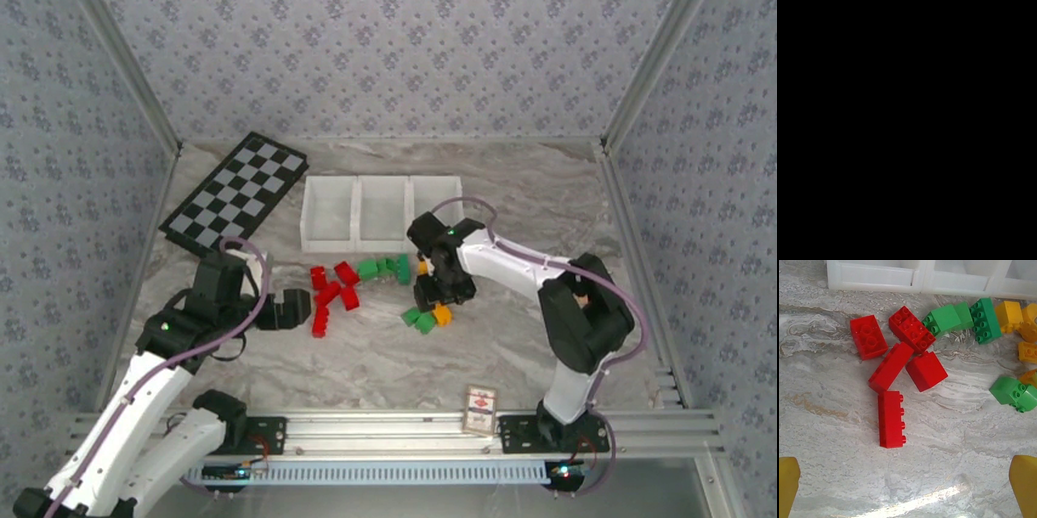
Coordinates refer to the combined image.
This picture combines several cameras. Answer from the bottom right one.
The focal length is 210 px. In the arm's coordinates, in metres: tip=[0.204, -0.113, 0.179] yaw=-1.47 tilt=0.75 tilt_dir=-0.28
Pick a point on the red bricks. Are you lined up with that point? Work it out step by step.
Red bricks: at (890, 418)
Spot straight below the gripper: (856, 451)
Error right in the picture ≈ 0.032 m
Error up in the picture ≈ 0.037 m
Picture right, in the arm's axes = (cos(yaw), sin(yaw)) = (cos(-1.47), sin(-1.47)) = (0.101, -0.995)
Picture up, in the arm's axes = (-sin(yaw), cos(yaw)) = (0.995, 0.101)
Move = error right * picture right + error up * picture up = 0.032 * (0.101, -0.995) + 0.037 * (0.995, 0.101) = (0.040, -0.028) m
New position = tip + move = (0.204, -0.113) + (0.040, -0.028) = (0.244, -0.141) m
Distance to move = sqrt(0.040^2 + (-0.028)^2) = 0.049 m
Lined up (within 0.02 m)? 0.049 >= 0.02, so no
